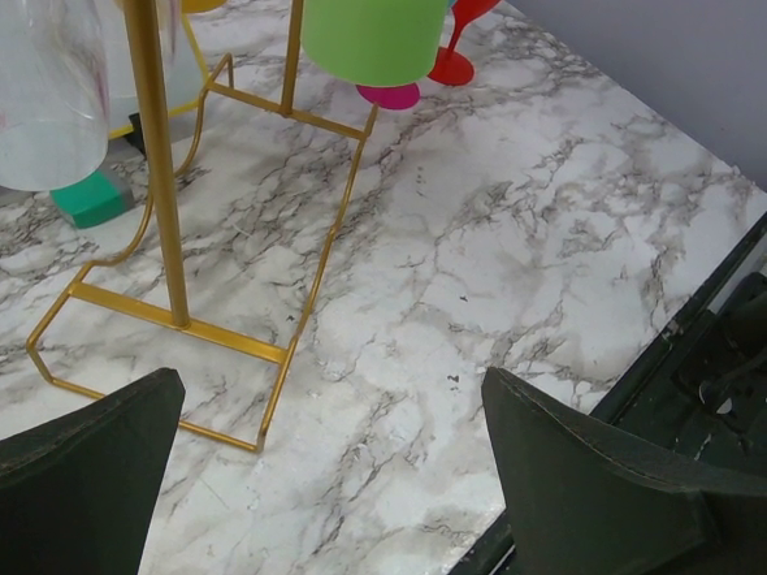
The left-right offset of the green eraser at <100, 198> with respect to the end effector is 0.196m left.
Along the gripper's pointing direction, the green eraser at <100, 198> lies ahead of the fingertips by 0.249m.
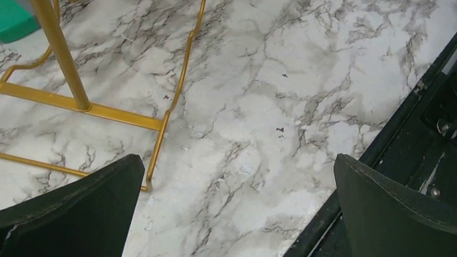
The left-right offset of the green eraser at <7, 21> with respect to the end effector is 0.258m left.
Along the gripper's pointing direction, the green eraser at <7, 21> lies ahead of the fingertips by 0.224m.
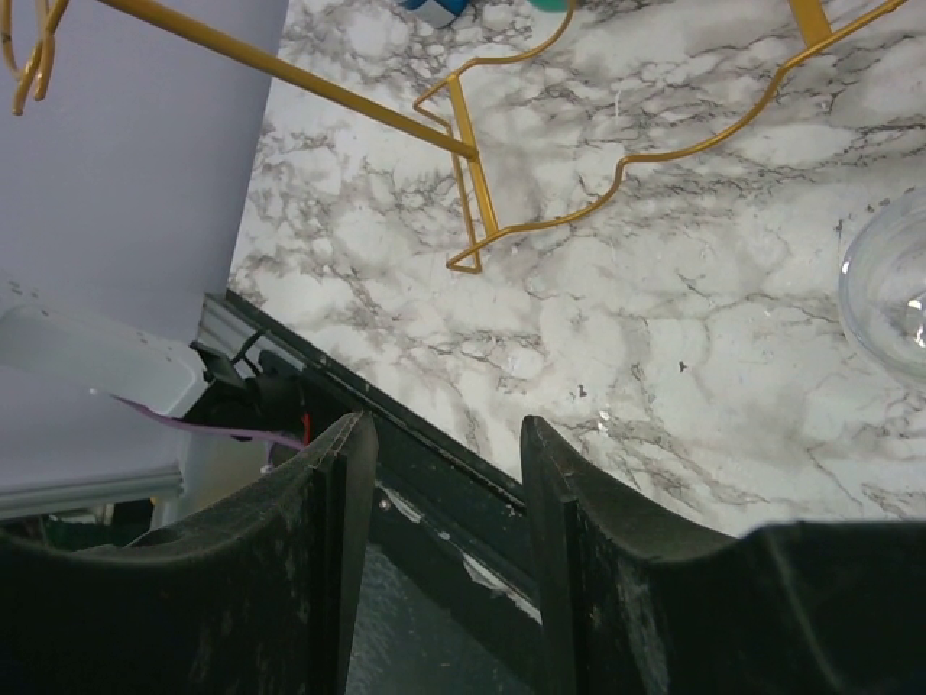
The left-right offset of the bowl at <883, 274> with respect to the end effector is 0.237m right.
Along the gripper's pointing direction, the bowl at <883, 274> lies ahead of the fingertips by 0.150m.
